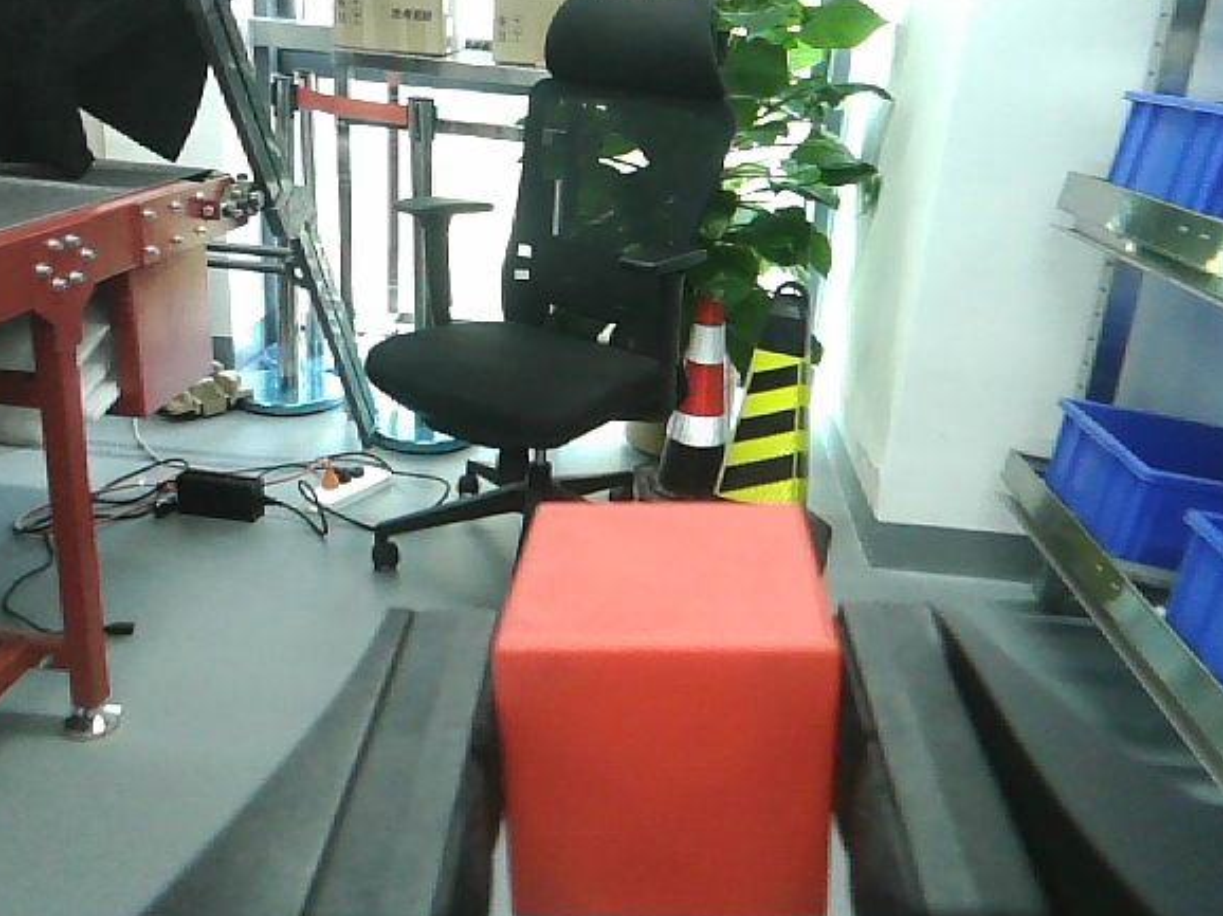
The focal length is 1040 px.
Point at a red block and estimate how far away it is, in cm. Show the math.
Location: (667, 711)
Endpoints: (496, 709), (838, 709)
Size in pixels = 838 - 496 = 342 px
Real size ≈ 3.0 cm
Depth = focal length · real size / size in pixels = 1040 · 3.0 / 342 = 9.1 cm
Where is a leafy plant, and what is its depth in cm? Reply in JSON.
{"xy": [762, 45], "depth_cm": 224.1}
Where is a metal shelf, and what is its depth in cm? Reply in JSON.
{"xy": [1164, 235], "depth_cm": 155.2}
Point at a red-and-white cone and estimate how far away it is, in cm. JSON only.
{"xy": [703, 394], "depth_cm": 249.9}
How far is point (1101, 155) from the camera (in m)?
1.981
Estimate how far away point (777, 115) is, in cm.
251.1
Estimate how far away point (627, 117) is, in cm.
215.3
